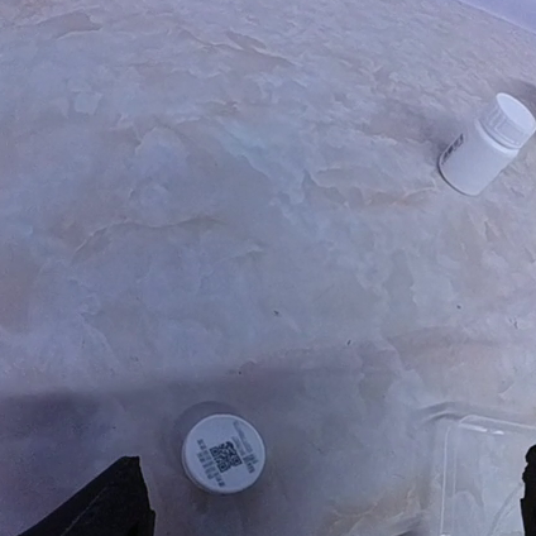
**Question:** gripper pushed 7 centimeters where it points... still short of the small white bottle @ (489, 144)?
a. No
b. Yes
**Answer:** b. Yes

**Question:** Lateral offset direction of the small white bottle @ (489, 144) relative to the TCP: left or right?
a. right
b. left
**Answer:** a. right

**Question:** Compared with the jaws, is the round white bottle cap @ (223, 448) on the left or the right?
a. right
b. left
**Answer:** b. left

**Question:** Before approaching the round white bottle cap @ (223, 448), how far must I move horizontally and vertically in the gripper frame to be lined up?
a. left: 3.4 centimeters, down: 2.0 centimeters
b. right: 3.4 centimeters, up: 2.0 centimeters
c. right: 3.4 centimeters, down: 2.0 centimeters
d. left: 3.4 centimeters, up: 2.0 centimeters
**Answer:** a. left: 3.4 centimeters, down: 2.0 centimeters

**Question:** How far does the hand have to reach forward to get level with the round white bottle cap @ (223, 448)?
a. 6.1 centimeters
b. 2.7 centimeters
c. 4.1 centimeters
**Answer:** b. 2.7 centimeters

